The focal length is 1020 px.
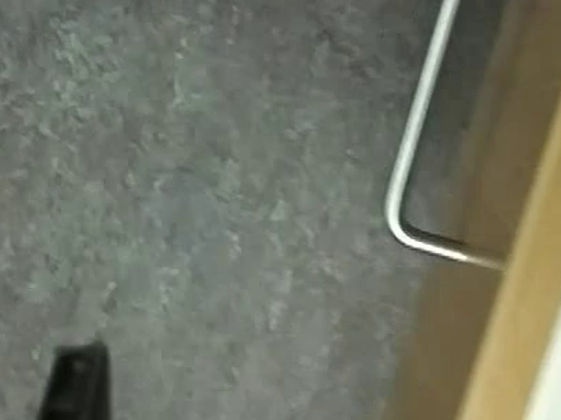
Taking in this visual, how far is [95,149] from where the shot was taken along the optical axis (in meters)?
1.138

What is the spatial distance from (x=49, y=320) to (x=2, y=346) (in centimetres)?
6.9

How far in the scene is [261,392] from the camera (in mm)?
1173

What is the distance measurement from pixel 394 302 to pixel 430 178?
0.468 ft

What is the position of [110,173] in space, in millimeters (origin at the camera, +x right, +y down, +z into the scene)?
(-193, -41, 1143)

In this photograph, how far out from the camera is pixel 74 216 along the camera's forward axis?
115.3 cm

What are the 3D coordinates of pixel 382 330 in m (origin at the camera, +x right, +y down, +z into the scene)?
(0.111, 0.135, 1.153)

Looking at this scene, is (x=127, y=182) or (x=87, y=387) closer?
(x=87, y=387)

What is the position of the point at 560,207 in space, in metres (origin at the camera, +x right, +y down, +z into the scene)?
(0.077, 0.000, 0.295)

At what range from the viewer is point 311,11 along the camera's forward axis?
1101mm

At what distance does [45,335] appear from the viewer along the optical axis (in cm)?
117.8

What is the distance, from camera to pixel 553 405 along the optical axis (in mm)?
412

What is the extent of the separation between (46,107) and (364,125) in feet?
1.155

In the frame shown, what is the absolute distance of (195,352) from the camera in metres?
1.170

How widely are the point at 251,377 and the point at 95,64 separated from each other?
39.6cm

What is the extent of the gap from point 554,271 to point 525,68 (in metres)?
0.086

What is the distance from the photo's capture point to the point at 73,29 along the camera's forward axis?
111.7 centimetres

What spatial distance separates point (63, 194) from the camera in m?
1.149

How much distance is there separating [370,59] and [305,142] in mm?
111
